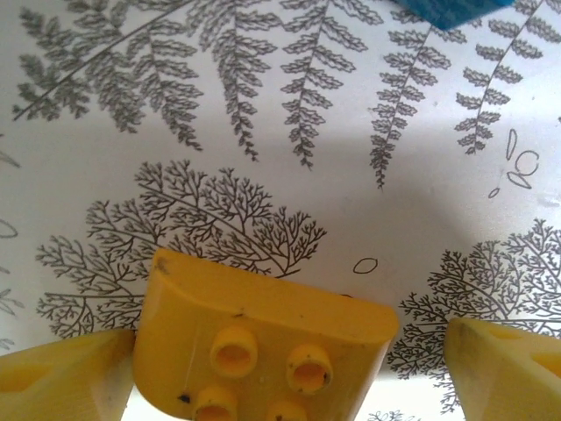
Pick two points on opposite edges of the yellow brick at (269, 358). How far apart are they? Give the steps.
Physical size ~ 5.5 cm
Edges: (140, 325), (370, 384)
Size in the image = sqrt((370 - 140)**2 + (384 - 325)**2) = 237 px
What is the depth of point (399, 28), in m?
0.071
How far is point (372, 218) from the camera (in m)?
0.084
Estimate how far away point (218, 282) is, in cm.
7.8
